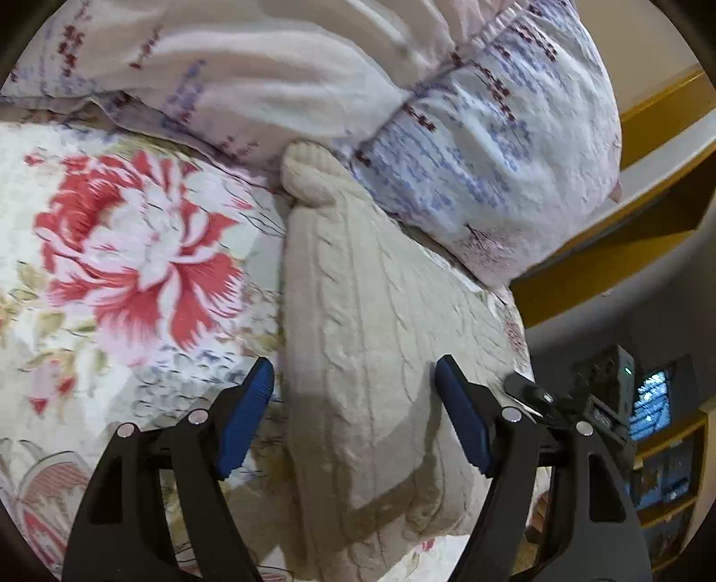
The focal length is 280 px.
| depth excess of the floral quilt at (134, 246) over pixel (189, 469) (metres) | 0.042 |
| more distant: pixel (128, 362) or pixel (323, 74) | pixel (323, 74) |
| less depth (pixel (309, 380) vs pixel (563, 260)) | pixel (309, 380) |
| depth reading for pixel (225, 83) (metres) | 0.102 |
